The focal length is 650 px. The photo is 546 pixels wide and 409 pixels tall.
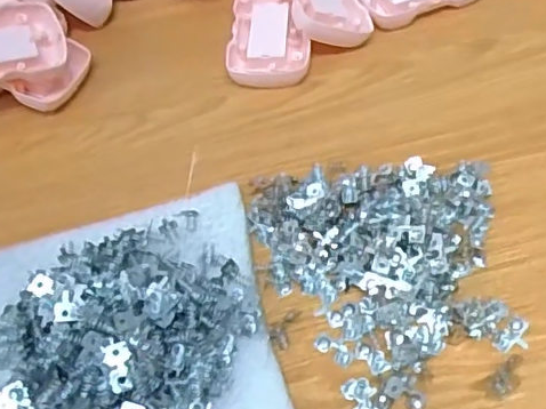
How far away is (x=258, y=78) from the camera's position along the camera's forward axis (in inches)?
16.71

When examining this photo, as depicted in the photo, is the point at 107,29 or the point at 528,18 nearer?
the point at 528,18

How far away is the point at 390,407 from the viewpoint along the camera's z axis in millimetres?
299

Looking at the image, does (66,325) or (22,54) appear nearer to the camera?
(66,325)

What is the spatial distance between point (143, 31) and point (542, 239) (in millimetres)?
316

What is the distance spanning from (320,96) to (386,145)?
60 mm

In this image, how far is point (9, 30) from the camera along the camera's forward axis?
433 millimetres

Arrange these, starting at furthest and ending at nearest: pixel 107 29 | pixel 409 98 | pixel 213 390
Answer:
1. pixel 107 29
2. pixel 409 98
3. pixel 213 390

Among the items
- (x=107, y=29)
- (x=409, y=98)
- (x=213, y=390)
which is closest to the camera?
(x=213, y=390)

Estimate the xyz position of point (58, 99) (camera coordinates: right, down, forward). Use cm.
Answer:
(-14.2, -7.0, 44.3)

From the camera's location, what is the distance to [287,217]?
354 mm

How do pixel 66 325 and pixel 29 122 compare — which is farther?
pixel 29 122

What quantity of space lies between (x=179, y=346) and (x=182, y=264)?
51 millimetres

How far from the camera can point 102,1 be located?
0.478 metres

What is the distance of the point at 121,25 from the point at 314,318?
0.920ft

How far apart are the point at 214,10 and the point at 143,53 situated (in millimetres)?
62

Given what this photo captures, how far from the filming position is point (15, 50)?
427mm

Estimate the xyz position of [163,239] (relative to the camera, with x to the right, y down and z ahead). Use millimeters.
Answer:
(-58, 19, 358)

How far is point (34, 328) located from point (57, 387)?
0.035m

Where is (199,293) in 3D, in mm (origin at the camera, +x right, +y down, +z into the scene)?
(-36, 43, 324)

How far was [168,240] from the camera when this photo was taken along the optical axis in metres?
0.357

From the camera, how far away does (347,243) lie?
1.106 ft

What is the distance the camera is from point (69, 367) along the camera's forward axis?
0.305m
